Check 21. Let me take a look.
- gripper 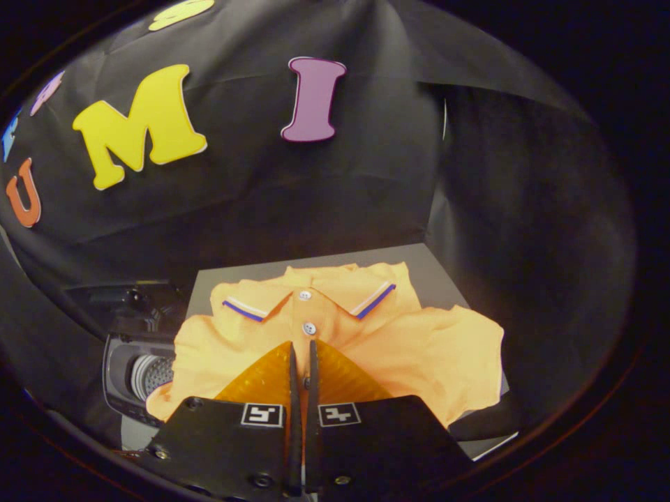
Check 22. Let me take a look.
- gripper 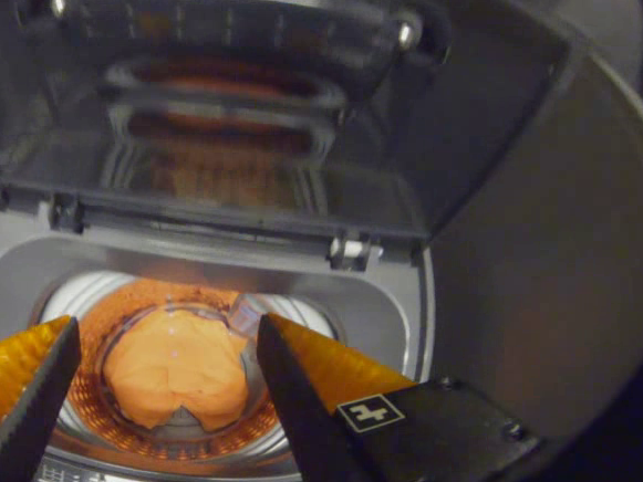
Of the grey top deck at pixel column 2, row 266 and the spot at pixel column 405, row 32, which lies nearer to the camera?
The spot at pixel column 405, row 32.
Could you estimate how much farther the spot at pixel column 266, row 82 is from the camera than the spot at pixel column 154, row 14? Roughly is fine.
43 mm.
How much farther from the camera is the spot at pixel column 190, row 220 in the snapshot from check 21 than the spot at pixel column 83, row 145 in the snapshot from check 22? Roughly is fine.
393 mm.
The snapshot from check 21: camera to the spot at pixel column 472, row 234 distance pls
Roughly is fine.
516 mm.
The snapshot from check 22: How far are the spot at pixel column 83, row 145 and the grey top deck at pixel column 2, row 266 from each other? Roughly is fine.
136 mm.
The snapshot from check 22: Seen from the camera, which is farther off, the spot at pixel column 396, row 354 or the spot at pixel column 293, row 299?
The spot at pixel column 293, row 299.
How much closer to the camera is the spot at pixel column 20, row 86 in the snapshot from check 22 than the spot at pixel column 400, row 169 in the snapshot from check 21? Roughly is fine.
462 mm.
